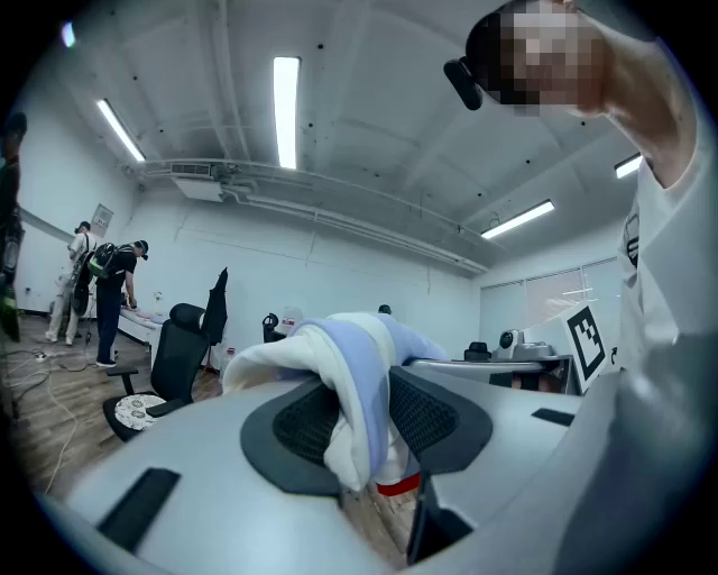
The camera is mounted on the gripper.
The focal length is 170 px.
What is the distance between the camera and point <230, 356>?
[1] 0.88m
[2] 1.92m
2
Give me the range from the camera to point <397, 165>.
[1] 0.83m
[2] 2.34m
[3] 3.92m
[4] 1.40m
2
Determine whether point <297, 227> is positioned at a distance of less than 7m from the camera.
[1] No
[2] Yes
2
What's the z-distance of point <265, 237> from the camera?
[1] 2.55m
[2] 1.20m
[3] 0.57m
1
